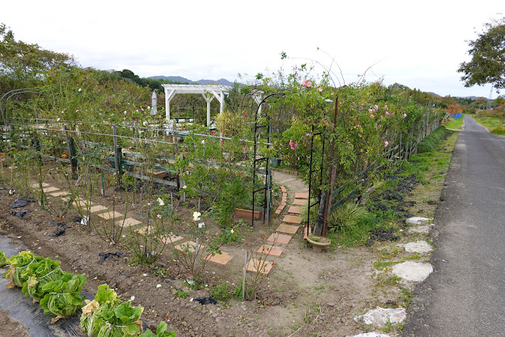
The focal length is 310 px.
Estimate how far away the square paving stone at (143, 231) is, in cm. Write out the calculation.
Opposite edges: (136, 231), (152, 227)
Actual span ≈ 23.1 cm
Span in pixels = √((152 − 136)² + (231 − 227)²) = 16 px
Distance from the camera = focal length × actual span / span in pixels = 310 × 23.1 / 16 = 447.6 cm
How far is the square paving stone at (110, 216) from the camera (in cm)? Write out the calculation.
Opposite edges: (99, 216), (121, 213)
Actual span ≈ 33.6 cm
Span in pixels = √((121 − 99)² + (216 − 213)²) = 22 px
Distance from the camera = focal length × actual span / span in pixels = 310 × 33.6 / 22 = 473.5 cm
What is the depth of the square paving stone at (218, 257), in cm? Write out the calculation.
Opposite edges: (207, 258), (232, 257)
Actual span ≈ 29.4 cm
Span in pixels = √((232 − 207)² + (258 − 257)²) = 25 px
Distance from the camera = focal length × actual span / span in pixels = 310 × 29.4 / 25 = 364.6 cm
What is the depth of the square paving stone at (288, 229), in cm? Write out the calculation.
Opposite edges: (277, 227), (297, 230)
Actual span ≈ 29.7 cm
Span in pixels = √((297 − 277)² + (230 − 227)²) = 20 px
Distance from the camera = focal length × actual span / span in pixels = 310 × 29.7 / 20 = 460.4 cm
